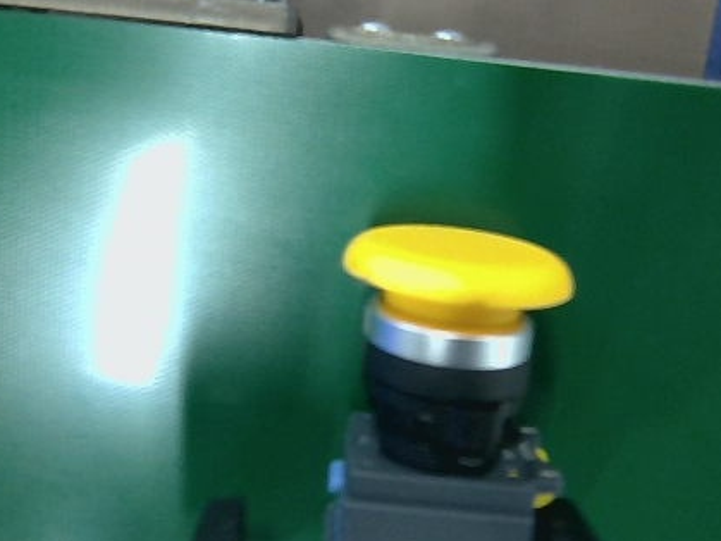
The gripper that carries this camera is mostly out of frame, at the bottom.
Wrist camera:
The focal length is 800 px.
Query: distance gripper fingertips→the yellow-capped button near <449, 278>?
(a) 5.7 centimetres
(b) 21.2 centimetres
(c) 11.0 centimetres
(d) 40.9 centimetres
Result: (a)
